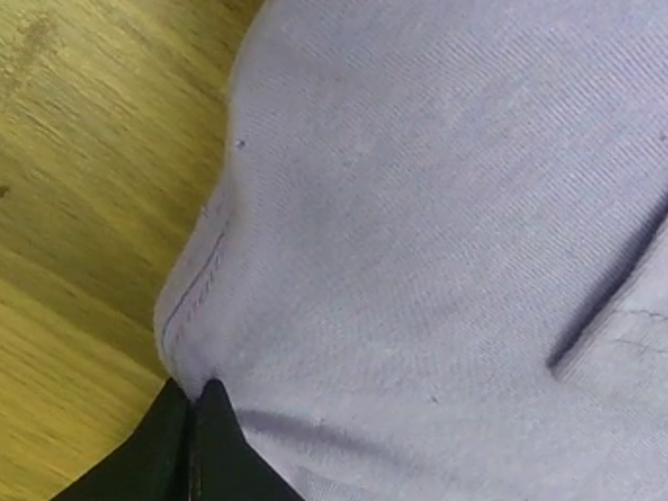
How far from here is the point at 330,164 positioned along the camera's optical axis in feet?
0.42

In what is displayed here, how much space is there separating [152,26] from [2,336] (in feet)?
0.23

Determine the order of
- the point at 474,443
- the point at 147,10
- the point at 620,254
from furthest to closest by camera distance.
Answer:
the point at 474,443 > the point at 620,254 > the point at 147,10

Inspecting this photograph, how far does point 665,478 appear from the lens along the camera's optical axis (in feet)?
0.54

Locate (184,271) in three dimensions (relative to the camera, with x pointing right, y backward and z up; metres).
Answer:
(-0.028, -0.137, -0.004)

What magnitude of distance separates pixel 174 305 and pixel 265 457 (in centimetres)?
4.2

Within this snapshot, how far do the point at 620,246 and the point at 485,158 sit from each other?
29 millimetres

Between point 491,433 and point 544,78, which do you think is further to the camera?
point 491,433

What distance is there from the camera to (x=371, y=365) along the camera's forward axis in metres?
0.15

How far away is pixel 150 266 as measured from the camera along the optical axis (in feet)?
0.45

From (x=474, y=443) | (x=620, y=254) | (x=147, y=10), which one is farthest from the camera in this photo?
(x=474, y=443)

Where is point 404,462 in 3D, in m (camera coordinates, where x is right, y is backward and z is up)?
(0.014, -0.161, -0.045)

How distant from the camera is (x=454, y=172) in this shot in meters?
0.13

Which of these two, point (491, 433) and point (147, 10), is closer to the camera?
point (147, 10)

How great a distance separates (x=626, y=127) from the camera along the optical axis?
4.98 inches

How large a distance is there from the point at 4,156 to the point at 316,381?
0.07m

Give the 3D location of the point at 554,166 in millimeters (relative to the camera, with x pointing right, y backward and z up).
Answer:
(35, -130, 13)

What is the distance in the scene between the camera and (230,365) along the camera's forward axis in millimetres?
147

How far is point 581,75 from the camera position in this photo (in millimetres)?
122

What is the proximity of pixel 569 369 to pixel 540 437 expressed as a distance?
0.72 inches

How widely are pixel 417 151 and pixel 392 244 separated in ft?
0.06

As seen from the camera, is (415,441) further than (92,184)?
Yes

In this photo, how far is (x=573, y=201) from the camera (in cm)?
13.3
